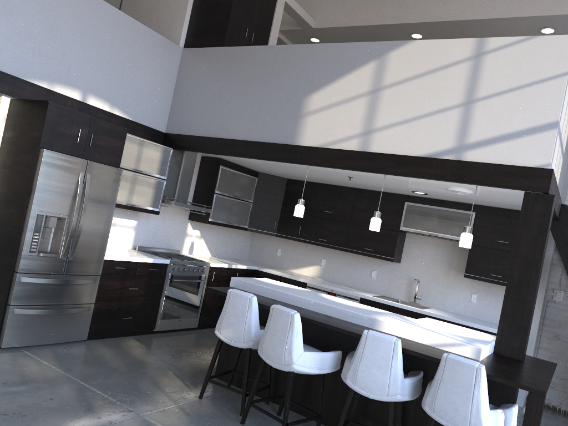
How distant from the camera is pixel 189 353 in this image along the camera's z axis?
528cm

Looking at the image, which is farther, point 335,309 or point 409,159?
point 409,159

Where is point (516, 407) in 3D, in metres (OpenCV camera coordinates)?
(1.50, 1.20, 3.17)

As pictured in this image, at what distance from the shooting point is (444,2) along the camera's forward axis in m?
6.49

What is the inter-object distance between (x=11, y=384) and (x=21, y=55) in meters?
2.96

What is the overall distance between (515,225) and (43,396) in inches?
203

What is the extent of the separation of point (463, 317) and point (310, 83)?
3.40m

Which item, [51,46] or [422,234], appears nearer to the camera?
[51,46]

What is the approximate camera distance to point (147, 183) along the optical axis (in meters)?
5.66

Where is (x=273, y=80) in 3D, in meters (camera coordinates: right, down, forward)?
(-0.11, -1.55, 5.43)

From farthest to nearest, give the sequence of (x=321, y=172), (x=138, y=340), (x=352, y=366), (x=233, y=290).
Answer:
(x=321, y=172) → (x=138, y=340) → (x=233, y=290) → (x=352, y=366)

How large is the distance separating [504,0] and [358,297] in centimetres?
412

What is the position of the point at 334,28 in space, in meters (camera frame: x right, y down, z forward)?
(0.75, -2.88, 7.38)

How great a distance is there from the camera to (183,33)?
627 cm

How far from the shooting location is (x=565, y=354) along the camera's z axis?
19.7 feet

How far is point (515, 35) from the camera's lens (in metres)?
6.47

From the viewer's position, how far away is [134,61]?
5.66 m

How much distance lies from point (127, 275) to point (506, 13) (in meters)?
5.48

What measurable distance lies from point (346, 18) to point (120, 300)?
200 inches

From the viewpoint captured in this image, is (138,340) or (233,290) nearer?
(233,290)

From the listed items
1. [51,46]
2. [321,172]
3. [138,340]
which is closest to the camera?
[51,46]

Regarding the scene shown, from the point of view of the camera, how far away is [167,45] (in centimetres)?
603

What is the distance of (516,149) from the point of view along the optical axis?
4056 mm
